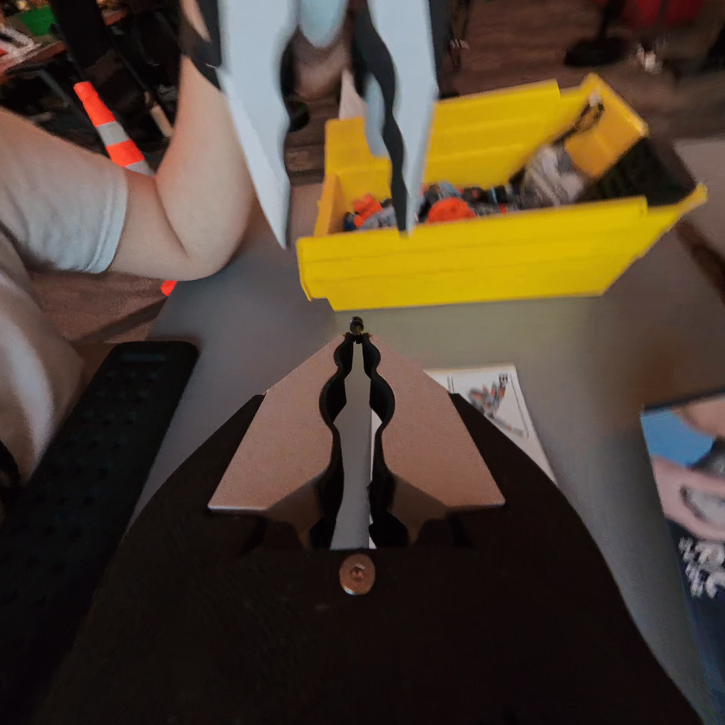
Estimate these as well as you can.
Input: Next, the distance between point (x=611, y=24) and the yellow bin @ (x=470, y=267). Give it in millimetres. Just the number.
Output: 3951
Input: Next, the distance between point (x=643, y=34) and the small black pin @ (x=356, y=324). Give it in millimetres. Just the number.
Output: 3802
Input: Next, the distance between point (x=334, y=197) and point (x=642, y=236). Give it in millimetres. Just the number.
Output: 299
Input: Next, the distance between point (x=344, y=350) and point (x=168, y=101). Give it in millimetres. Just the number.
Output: 3829
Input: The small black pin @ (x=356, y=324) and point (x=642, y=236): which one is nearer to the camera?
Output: small black pin @ (x=356, y=324)
